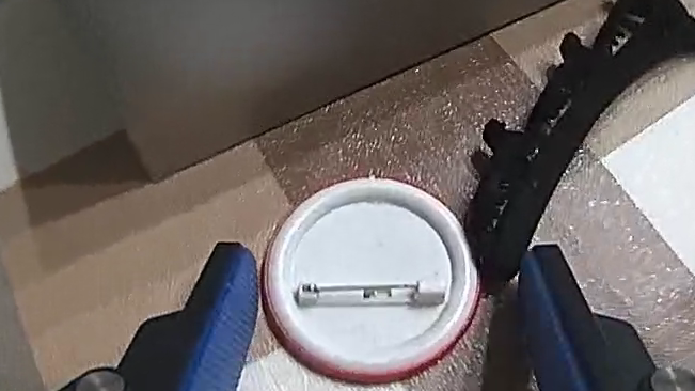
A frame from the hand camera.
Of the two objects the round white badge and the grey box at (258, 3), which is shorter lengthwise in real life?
round white badge
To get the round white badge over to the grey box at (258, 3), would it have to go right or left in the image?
left
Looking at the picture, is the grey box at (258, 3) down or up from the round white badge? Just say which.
up
